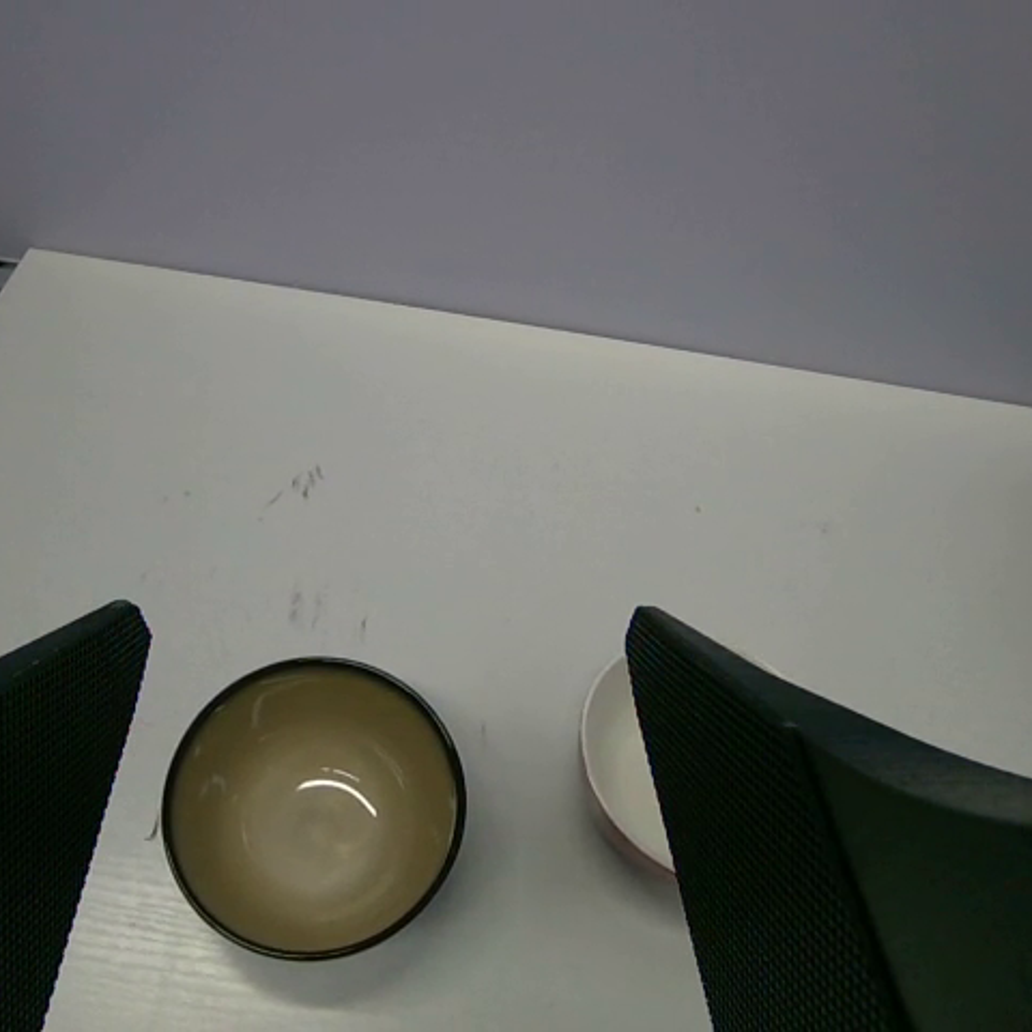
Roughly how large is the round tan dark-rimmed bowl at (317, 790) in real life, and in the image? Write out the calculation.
Real size ≈ 12.3 cm
Edges: (204, 918), (423, 699)
Size in the image = sqrt((423 - 204)^2 + (918 - 699)^2) = 310 px
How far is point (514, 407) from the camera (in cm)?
56.6
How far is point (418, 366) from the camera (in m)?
0.58
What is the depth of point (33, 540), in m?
0.48
